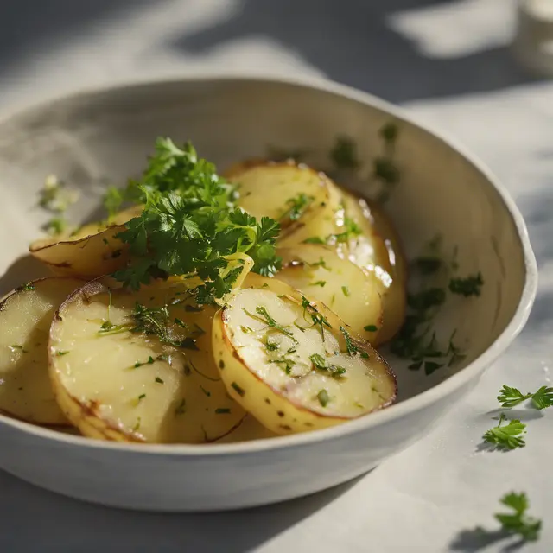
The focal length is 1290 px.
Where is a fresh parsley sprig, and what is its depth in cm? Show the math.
Pixel: (191, 225)
Edges: (130, 181), (272, 275)
Size in the image = √((272 - 130)² + (275 - 181)²) = 170 px
Actual size ≈ 5.2 cm
Distance = focal length × actual size / size in the image = 1290 × 5.2 / 170 = 39.5 cm
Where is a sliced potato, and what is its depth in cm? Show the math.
Pixel: (139, 366)
Edges: (54, 320), (239, 422)
Size in the image = √((239 - 54)² + (422 - 320)²) = 211 px
Actual size ≈ 6.0 cm
Distance = focal length × actual size / size in the image = 1290 × 6.0 / 211 = 36.7 cm
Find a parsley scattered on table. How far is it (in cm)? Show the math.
Pixel: (518, 518)
Edges: (505, 495), (533, 541)
Size in the image = √((533 - 505)² + (541 - 495)²) = 54 px
Actual size ≈ 1.6 cm
Distance = focal length × actual size / size in the image = 1290 × 1.6 / 54 = 38.2 cm
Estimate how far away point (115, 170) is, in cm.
49.6
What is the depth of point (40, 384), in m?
0.378
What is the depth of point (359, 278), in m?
0.415
